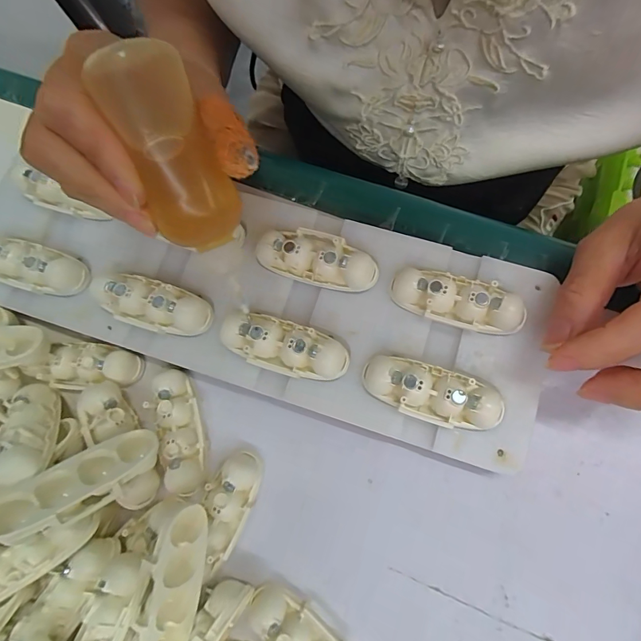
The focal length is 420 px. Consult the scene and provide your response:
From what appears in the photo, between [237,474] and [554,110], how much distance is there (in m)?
0.27

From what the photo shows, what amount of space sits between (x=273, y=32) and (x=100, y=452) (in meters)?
0.23

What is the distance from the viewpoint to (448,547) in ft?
0.64

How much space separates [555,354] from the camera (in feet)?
0.53

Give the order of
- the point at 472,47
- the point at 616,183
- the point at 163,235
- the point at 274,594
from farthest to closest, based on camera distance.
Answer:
1. the point at 616,183
2. the point at 472,47
3. the point at 274,594
4. the point at 163,235

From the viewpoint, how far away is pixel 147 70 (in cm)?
15.3

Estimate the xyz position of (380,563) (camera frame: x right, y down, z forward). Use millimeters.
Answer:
(30, 115, 201)

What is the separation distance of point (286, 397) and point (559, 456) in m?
0.14

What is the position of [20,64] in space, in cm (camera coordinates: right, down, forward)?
(-75.8, -65.5, 109.0)

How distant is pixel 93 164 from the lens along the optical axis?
0.16m

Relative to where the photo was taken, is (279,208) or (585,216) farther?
(585,216)

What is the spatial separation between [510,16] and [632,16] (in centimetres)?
5.5

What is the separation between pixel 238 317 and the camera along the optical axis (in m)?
0.20

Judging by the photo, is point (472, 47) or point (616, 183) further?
point (616, 183)

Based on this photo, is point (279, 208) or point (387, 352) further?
point (279, 208)

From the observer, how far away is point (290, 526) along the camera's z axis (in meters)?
0.21

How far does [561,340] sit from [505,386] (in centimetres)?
3.4

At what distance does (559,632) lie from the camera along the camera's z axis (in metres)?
0.18

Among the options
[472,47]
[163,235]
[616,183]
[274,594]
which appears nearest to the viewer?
[163,235]

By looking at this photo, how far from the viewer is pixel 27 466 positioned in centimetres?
19.0

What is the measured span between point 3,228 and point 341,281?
7.71 inches

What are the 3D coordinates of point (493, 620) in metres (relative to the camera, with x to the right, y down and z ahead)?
(0.078, 0.134, 0.186)

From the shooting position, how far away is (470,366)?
19.4cm
